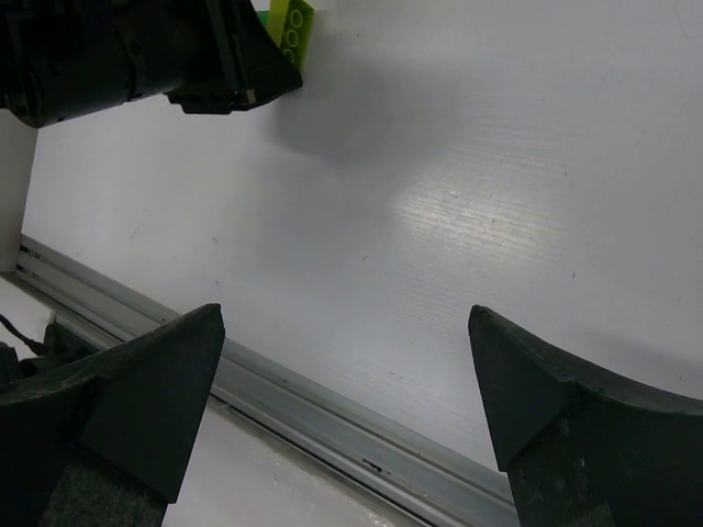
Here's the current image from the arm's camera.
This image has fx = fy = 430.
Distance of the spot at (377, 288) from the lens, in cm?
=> 32.4 centimetres
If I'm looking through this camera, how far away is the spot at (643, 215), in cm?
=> 24.2 centimetres
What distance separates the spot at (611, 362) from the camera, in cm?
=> 24.7 centimetres
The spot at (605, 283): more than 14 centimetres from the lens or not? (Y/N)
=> Y
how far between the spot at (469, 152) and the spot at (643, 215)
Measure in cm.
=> 11.1 centimetres
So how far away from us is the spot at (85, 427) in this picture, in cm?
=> 7.6 centimetres
